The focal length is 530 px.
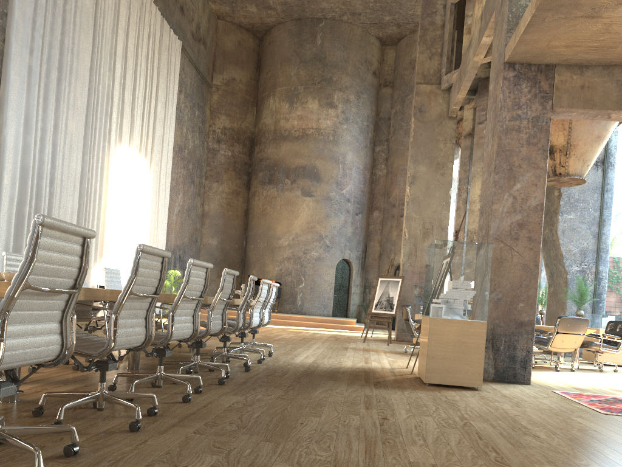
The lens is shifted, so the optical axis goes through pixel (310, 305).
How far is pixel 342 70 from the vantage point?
66.7 feet

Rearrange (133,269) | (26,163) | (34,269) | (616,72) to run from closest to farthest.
(34,269) → (133,269) → (616,72) → (26,163)

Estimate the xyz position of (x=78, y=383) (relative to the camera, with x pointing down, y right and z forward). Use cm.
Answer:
(61, -184, 423)

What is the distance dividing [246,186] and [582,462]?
66.8 feet

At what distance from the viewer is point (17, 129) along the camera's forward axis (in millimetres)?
9481

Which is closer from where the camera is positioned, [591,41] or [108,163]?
[591,41]

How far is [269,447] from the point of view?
2795 mm

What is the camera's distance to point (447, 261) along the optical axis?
57.5 meters

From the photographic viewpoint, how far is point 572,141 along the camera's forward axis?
34.0ft

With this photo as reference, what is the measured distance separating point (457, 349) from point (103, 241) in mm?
9928

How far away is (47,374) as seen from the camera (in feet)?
14.8

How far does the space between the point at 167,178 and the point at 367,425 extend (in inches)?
578

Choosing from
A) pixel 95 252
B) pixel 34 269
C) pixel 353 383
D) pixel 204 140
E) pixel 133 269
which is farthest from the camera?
pixel 204 140

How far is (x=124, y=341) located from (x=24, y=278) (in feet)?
3.61

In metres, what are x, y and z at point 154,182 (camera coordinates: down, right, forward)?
(-3.59, -4.57, 15.61)

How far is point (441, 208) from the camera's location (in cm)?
1335

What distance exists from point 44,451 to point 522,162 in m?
5.98

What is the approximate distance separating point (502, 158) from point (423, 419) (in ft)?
13.1

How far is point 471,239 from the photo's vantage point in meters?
12.5

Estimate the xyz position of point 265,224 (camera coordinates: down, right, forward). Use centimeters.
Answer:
(-316, -179, 2081)

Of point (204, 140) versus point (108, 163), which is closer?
point (108, 163)

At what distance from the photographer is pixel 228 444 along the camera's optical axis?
9.16 feet

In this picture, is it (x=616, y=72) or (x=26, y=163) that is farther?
(x=26, y=163)
